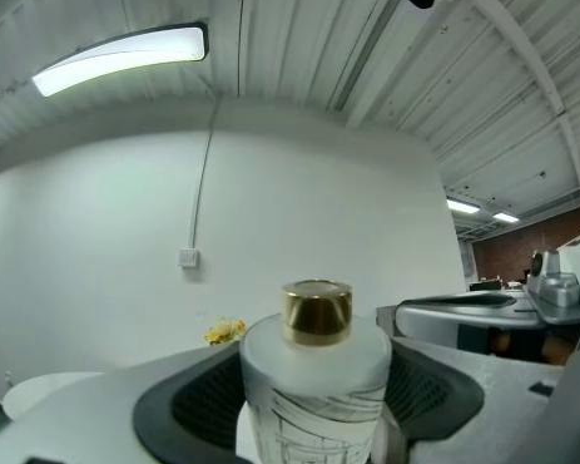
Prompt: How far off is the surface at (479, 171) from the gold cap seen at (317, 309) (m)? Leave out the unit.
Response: 3.471

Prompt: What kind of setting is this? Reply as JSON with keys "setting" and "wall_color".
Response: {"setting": "indoor room", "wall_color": "white"}

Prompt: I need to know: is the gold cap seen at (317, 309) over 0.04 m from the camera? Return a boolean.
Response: True

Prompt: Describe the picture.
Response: A frosted bottle with a gold cap is seen up close between dark gripper fingers, in a room with a white wall, yellow flowers and a ribbed ceiling with lights.

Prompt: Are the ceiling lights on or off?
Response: On

